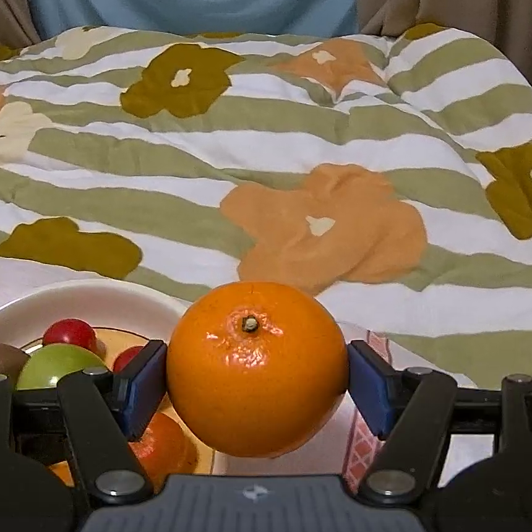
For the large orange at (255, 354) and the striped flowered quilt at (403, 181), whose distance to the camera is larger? striped flowered quilt
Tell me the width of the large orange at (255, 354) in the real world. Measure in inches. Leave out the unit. 2.0
